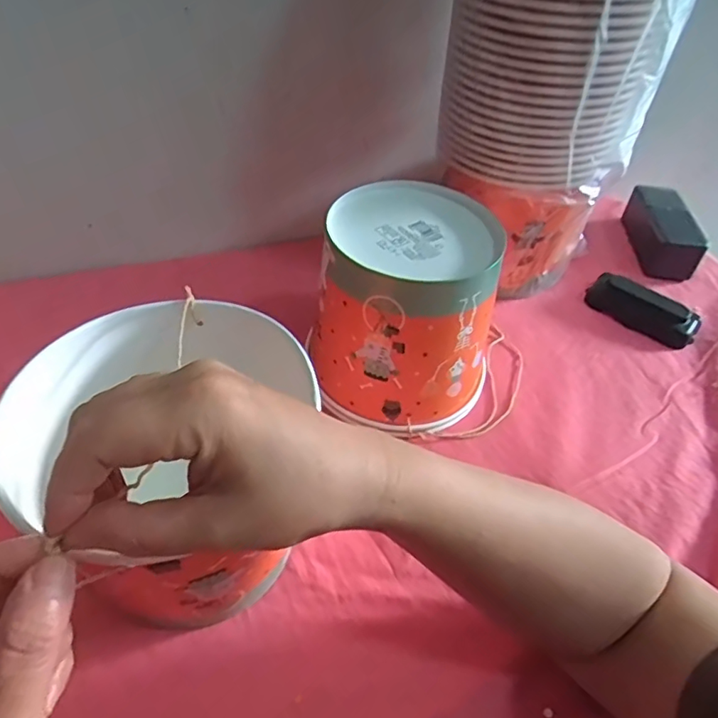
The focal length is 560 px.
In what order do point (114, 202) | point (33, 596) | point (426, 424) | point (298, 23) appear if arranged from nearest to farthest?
1. point (33, 596)
2. point (426, 424)
3. point (298, 23)
4. point (114, 202)

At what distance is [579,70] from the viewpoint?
0.401 m

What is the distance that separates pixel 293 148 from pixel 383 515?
18.12 inches

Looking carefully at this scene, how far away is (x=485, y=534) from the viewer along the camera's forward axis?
24.8 cm

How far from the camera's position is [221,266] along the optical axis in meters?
0.608

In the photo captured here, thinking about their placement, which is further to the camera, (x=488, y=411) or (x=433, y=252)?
(x=488, y=411)

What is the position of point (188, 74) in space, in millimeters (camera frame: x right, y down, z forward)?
(-166, -276, 540)

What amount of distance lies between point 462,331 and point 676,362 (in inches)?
10.74

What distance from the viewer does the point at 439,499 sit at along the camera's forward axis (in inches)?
9.20

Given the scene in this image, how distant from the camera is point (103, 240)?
1.869ft

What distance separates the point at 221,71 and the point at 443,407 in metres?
0.390

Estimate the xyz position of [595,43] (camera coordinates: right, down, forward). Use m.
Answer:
(0.165, -0.221, 0.389)

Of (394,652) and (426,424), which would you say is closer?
(394,652)

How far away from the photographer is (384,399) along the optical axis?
1.397 feet

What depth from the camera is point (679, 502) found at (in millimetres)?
413

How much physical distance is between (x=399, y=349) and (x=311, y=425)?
0.195m

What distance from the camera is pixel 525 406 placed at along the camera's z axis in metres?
0.478

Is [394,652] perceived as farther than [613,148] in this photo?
No

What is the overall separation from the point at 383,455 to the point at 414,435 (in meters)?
0.223

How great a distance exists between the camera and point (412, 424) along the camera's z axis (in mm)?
441

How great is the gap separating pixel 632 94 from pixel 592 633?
39.8 cm

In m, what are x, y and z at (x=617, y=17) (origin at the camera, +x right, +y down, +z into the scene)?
(0.191, -0.253, 0.413)

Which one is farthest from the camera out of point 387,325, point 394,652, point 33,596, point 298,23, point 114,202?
point 114,202
